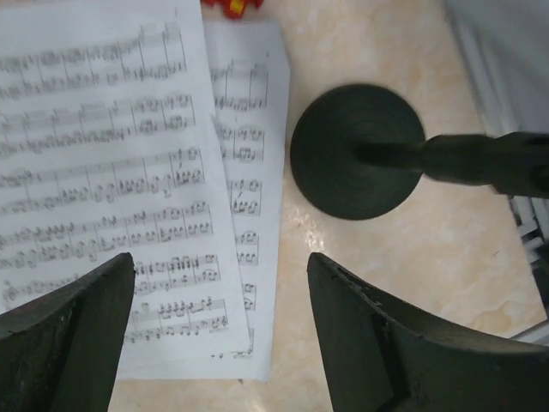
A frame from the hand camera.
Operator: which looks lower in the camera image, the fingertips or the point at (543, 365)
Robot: The point at (543, 365).
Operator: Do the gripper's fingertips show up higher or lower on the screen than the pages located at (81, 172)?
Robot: Lower.
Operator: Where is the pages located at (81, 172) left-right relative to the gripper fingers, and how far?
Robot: 0.112 meters left.
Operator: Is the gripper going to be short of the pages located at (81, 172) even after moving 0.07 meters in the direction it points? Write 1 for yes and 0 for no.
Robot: 1
